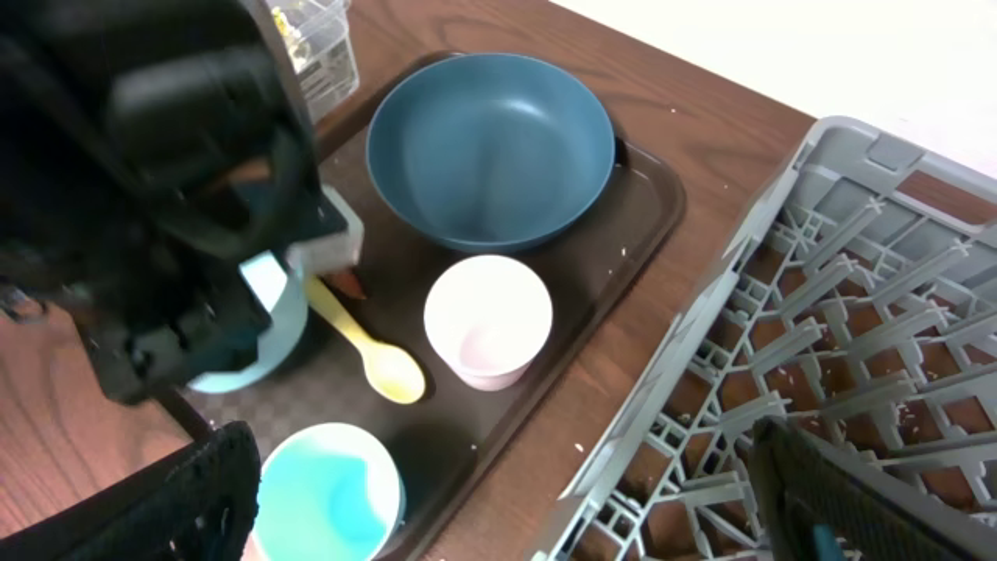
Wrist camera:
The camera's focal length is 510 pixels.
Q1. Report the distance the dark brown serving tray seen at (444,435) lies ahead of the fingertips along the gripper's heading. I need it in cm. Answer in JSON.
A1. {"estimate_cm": 20.3}

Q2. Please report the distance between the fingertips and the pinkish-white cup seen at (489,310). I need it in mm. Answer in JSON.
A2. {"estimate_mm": 254}

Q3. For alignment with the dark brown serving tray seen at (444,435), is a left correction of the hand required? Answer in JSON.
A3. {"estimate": true}

